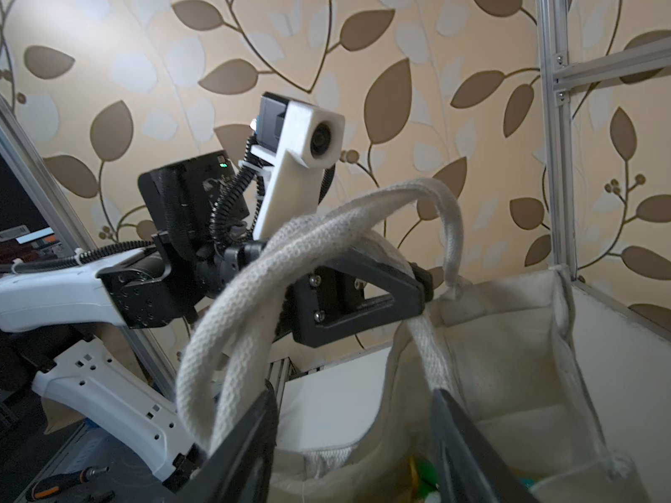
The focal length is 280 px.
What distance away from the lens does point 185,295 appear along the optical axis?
0.250 m

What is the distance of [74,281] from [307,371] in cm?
54.6

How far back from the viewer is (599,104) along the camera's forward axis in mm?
472

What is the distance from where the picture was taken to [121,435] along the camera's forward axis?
14.66 inches

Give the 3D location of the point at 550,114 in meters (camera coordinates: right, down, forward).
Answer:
(0.450, -0.268, 0.552)

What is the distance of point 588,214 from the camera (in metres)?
0.566

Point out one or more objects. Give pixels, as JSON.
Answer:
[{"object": "pale strap handle", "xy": [290, 261]}]

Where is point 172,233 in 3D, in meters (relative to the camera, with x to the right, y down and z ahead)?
(-0.123, -0.013, 0.223)

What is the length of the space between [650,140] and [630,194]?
0.303 ft

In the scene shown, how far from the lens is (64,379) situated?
1.166ft

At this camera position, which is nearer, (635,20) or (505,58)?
(635,20)

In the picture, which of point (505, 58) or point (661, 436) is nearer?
point (661, 436)

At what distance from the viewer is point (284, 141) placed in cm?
16.7

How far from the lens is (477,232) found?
64.9 centimetres

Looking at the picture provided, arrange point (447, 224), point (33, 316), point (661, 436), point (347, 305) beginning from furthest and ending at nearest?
point (661, 436) → point (33, 316) → point (347, 305) → point (447, 224)

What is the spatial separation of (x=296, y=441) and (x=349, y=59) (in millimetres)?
680

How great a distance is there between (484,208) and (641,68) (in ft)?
1.038

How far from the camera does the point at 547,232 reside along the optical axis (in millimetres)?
653
